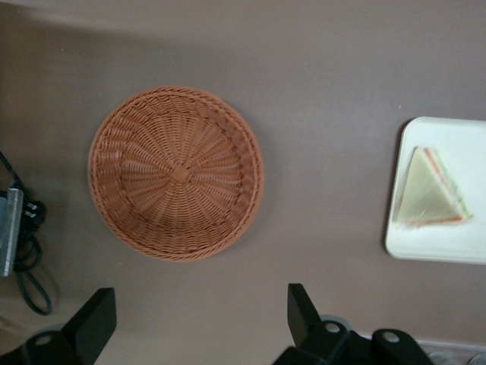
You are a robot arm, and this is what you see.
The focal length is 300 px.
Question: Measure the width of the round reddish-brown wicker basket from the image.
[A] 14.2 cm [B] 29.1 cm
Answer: [B]

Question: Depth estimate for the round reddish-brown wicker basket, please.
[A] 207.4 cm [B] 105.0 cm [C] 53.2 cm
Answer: [C]

